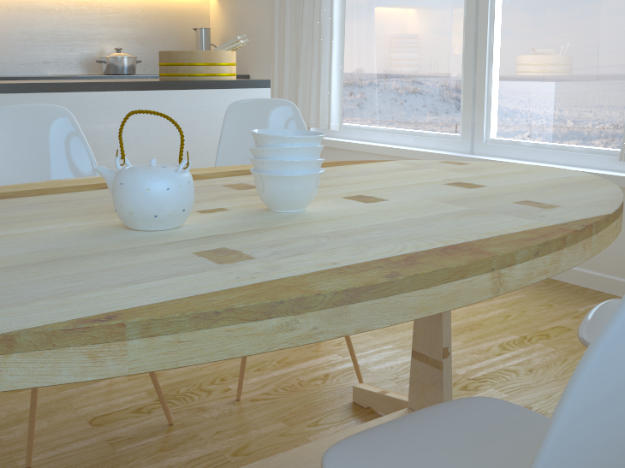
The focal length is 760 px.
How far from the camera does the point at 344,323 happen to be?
1.02 metres

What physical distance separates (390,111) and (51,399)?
2.87 metres

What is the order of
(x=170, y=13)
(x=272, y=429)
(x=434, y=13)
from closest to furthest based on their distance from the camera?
1. (x=272, y=429)
2. (x=434, y=13)
3. (x=170, y=13)

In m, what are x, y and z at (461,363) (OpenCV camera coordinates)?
(0.51, 0.44, 2.67)

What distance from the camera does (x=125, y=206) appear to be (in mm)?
1310

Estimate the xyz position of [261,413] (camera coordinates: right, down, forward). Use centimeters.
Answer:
(-15, 53, 228)

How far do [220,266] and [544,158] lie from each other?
116 inches

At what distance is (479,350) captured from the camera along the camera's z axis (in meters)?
2.79

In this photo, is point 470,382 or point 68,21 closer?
point 470,382

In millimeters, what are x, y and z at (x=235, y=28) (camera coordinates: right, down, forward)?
(-585, -1568, 5681)

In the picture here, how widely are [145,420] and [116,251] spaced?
1.16m

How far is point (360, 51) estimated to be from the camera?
4.73 m

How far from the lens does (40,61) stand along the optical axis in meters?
5.23

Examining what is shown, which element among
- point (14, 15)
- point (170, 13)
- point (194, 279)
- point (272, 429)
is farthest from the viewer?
point (170, 13)

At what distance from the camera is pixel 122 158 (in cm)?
137

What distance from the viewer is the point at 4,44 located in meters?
5.07

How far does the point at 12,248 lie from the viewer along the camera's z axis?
3.95 ft

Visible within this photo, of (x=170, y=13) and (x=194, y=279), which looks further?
(x=170, y=13)

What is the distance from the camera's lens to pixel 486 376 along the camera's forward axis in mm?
2557

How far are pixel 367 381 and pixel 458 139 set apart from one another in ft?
6.66

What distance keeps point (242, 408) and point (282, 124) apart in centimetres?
101

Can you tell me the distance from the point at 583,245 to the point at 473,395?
1.13 meters

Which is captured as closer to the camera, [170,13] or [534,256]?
[534,256]
